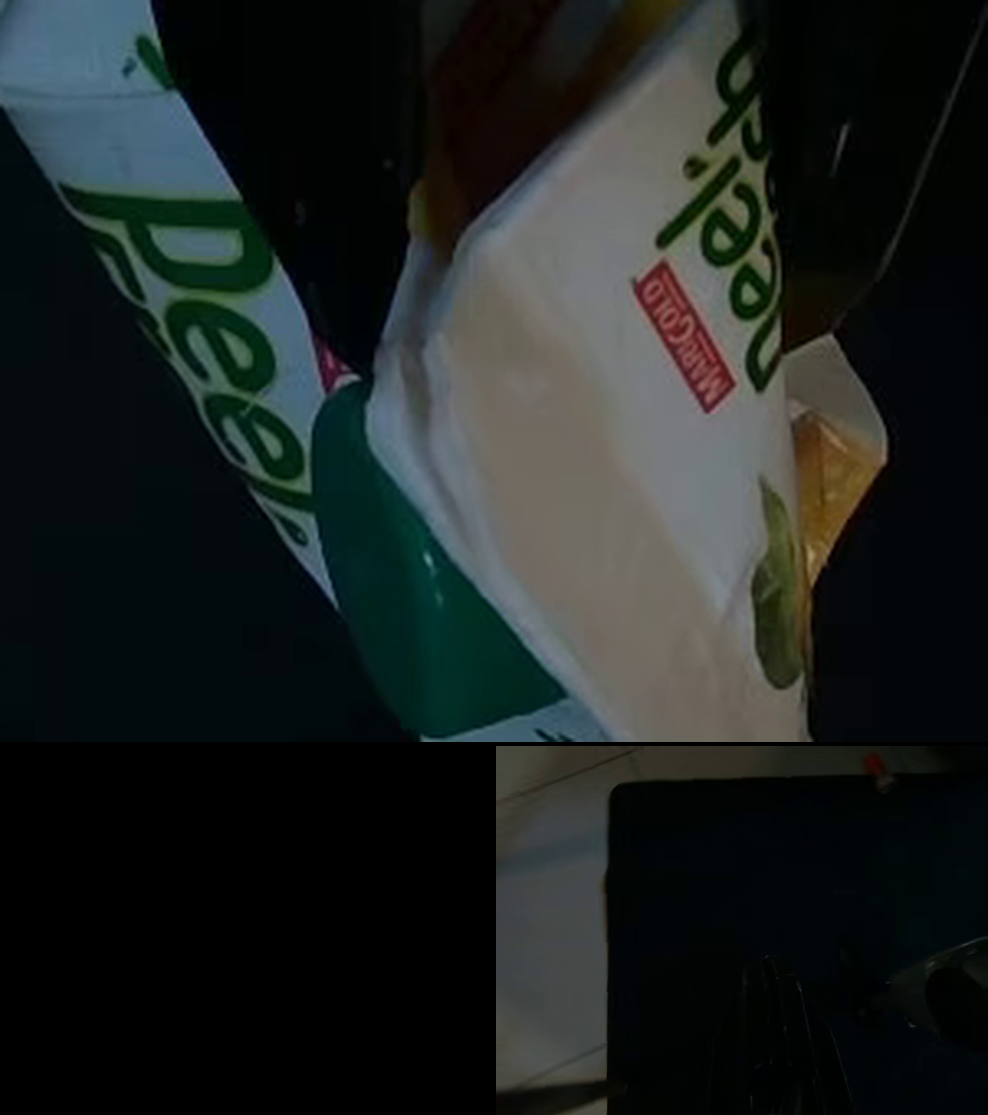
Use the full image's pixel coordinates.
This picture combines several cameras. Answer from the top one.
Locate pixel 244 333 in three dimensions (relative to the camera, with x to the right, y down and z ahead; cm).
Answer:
(-2.2, -0.3, 11.4)

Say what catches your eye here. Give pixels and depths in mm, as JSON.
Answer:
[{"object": "carton", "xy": [536, 434], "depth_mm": 75}]

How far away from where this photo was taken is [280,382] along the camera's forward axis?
0.115 meters

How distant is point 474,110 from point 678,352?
0.078 ft

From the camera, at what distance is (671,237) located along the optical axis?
8.5 centimetres

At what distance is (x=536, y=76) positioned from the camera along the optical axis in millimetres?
93

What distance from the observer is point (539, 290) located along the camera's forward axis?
7.6 cm

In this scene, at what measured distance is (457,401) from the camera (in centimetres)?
7.1

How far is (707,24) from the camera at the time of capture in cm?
9.0

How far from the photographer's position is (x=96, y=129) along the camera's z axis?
0.353ft

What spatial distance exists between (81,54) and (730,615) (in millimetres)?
66

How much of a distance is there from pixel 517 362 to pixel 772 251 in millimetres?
28

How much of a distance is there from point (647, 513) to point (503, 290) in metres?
0.017

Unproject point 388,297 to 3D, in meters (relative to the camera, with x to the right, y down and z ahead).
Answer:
(-0.007, -0.005, 0.085)

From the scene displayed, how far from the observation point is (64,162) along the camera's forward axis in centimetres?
11.4
